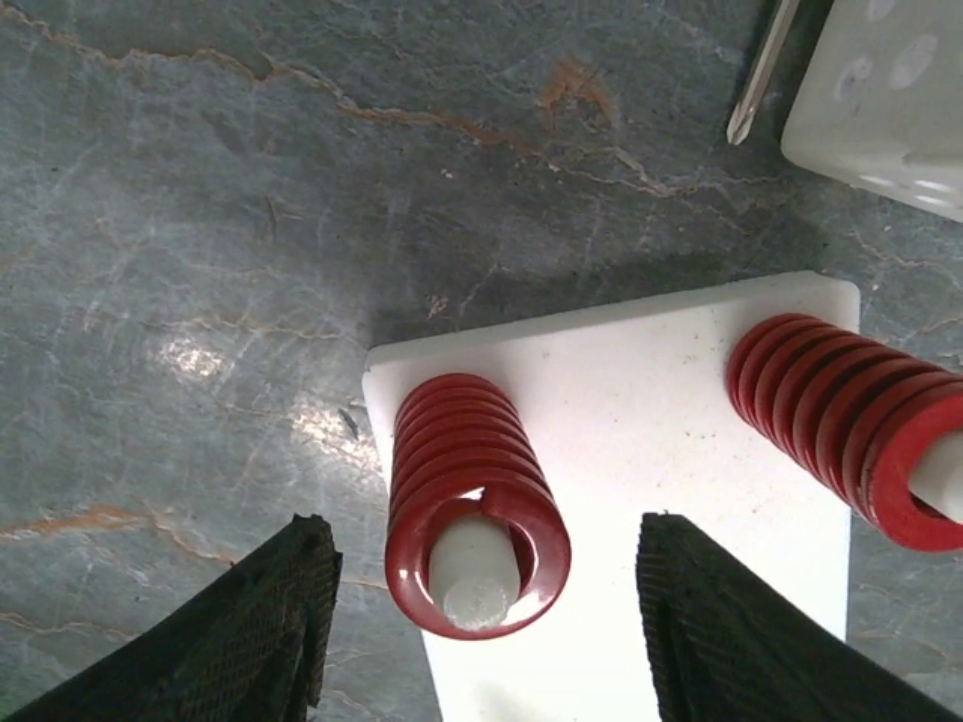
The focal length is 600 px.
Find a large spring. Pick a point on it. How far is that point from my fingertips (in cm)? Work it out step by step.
Where the fingertips would meet: pixel (504, 591), depth ≈ 9.5 cm
Large spring: pixel (858, 409), depth ≈ 10.3 cm
Forward = object depth − fingertip depth = 10.3 − 9.5 = 0.8 cm
Right of the fingertips ≈ 6.1 cm
Down from the fingertips ≈ -2.9 cm
Distance = √(forward² + right² + down²) = √(0.8² + 6.1² + (-2.9)²) = 6.8 cm
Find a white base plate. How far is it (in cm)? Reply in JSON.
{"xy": [634, 427], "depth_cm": 14.9}
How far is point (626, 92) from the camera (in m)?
0.137
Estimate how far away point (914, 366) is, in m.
0.106
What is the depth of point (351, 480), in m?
0.163
